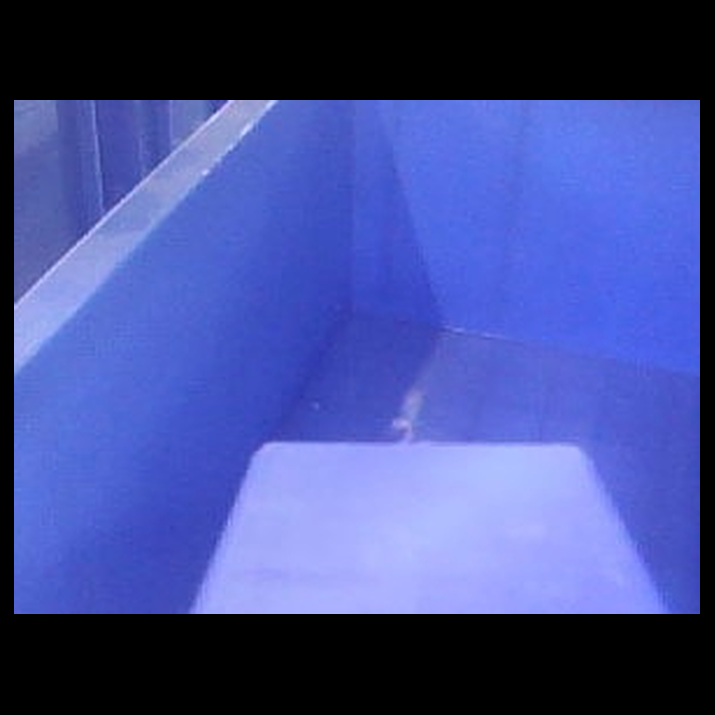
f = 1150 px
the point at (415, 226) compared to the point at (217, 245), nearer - The point at (217, 245)
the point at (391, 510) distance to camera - 107 mm
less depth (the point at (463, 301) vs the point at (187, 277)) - The point at (187, 277)
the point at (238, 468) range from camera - 507 mm
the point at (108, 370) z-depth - 373 mm
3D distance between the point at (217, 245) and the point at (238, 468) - 110 mm
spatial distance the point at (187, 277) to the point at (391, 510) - 324 mm
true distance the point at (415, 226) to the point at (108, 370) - 278 mm
